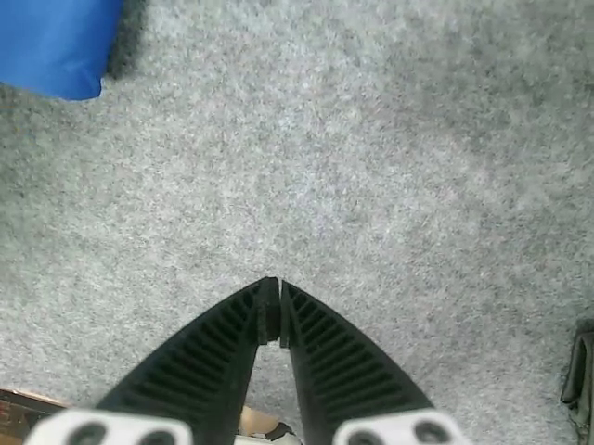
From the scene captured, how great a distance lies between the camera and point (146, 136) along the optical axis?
0.19 metres

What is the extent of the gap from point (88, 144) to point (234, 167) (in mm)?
67

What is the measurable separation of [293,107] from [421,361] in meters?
0.17

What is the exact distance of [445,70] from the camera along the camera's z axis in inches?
6.81

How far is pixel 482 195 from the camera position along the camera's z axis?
0.20 meters

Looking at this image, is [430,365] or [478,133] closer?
[478,133]

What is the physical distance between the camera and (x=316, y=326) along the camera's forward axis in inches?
4.25

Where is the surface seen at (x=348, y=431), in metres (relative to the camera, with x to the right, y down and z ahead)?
(0.007, 0.036, 0.072)

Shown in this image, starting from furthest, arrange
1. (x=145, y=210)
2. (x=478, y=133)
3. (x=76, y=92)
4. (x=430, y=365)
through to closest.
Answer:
(x=430, y=365)
(x=145, y=210)
(x=478, y=133)
(x=76, y=92)

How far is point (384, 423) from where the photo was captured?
0.07 meters

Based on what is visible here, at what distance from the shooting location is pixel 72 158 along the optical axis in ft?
0.64

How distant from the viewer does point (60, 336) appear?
24.6cm

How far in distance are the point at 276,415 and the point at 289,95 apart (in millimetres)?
198

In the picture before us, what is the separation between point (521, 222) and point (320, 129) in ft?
0.35

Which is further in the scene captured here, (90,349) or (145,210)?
(90,349)

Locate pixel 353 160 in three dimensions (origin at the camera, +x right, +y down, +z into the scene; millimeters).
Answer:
(22, -29, 192)

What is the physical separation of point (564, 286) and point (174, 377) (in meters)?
0.21

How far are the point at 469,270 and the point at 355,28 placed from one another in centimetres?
13.2

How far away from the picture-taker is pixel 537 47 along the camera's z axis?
0.17 m

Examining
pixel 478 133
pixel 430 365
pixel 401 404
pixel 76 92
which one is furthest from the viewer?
pixel 430 365

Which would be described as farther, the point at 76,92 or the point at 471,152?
the point at 471,152

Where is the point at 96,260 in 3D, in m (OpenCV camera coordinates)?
(-0.110, 0.019, 0.220)

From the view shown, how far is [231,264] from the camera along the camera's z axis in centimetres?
22.0
